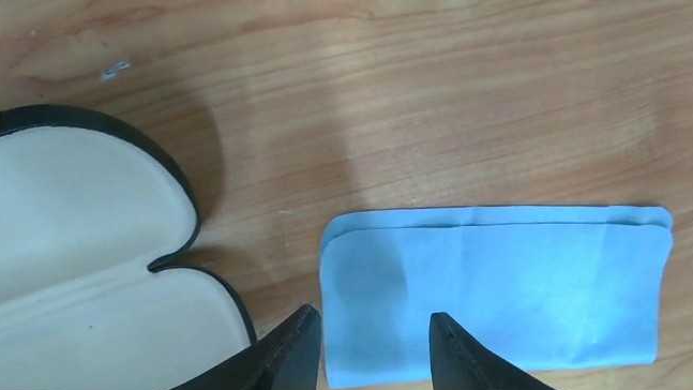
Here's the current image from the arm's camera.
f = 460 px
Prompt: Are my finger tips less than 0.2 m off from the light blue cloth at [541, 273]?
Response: Yes.

